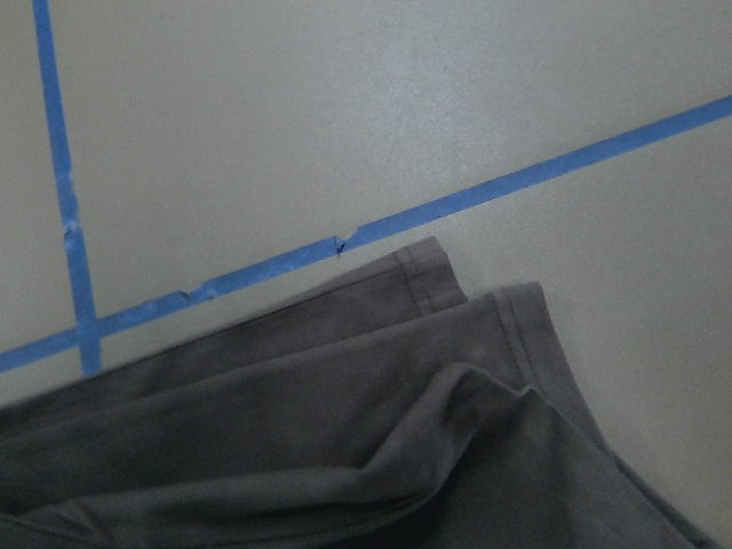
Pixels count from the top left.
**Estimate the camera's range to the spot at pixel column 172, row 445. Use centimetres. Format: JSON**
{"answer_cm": 22.3}

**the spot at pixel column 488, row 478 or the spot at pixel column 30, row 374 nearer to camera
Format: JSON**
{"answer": "spot at pixel column 488, row 478"}

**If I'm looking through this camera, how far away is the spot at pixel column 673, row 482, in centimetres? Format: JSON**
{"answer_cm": 20.2}

